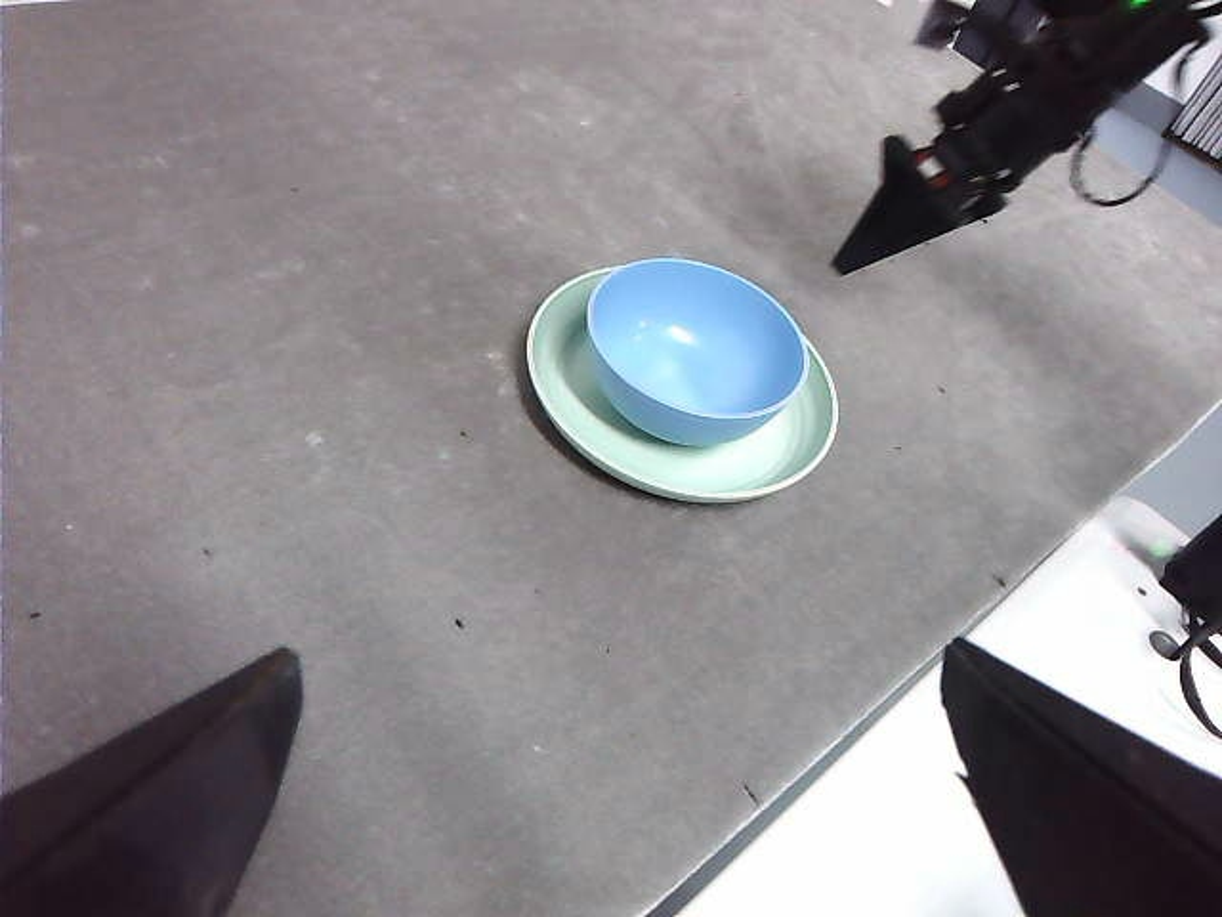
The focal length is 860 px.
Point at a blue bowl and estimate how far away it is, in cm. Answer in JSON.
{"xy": [701, 354], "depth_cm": 56.8}
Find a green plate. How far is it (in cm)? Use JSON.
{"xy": [770, 459], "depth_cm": 53.5}
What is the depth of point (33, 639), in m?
0.370
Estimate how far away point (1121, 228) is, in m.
0.848
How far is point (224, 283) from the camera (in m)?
0.525
